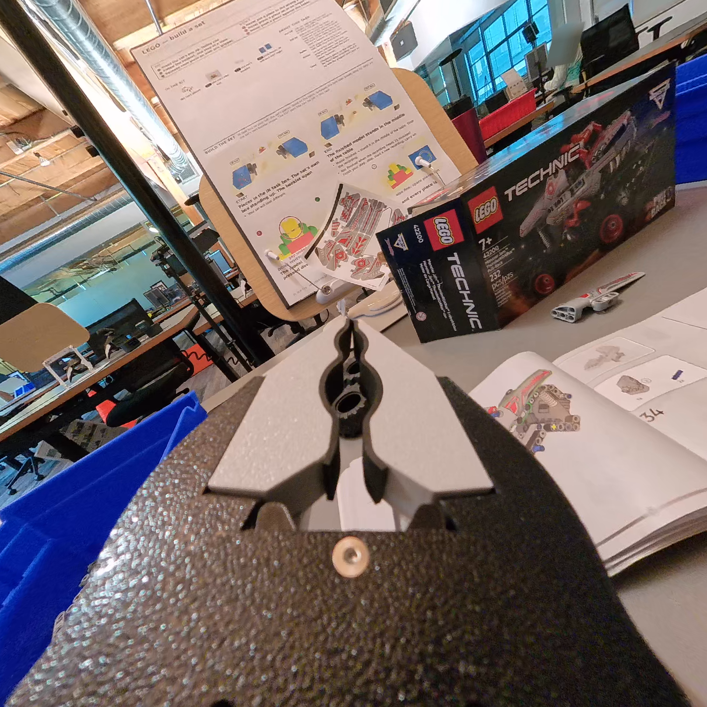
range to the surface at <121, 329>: 188.7 centimeters
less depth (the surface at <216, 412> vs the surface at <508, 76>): The surface at <216, 412>
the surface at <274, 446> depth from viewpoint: 7.4 centimeters
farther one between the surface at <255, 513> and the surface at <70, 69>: The surface at <70, 69>
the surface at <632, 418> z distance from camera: 15.9 centimeters
